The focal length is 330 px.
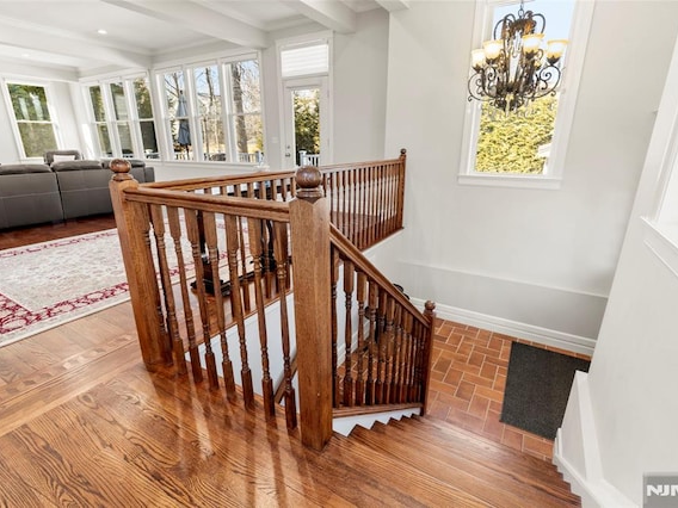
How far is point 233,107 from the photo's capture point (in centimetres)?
615

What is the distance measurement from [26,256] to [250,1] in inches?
158

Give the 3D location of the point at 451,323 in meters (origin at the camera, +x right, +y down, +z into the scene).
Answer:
(1.37, 0.85, 4.08)

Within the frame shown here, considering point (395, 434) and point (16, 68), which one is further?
point (16, 68)

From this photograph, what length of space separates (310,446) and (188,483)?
17.5 inches

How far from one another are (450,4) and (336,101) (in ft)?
6.16

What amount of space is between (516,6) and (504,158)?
1385mm

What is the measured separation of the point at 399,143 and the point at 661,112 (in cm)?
259

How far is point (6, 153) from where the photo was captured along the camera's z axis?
859cm

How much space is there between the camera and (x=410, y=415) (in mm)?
2455

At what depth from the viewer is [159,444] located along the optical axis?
4.30 feet

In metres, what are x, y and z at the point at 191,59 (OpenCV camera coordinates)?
(-2.77, -3.66, 6.25)

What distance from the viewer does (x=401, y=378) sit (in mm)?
2247

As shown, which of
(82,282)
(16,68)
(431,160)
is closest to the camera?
(82,282)

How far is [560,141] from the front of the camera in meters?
3.19

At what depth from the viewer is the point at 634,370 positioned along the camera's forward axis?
1353mm

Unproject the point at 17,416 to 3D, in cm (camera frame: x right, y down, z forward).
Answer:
(-142, 72, 147)

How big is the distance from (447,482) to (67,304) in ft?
9.41

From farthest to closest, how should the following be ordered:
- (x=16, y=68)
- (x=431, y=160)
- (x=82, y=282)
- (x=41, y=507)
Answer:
(x=16, y=68), (x=431, y=160), (x=82, y=282), (x=41, y=507)

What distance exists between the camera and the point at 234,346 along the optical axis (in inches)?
90.8

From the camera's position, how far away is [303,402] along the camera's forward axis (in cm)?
128

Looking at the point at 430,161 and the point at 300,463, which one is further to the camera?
the point at 430,161

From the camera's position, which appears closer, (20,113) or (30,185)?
(30,185)
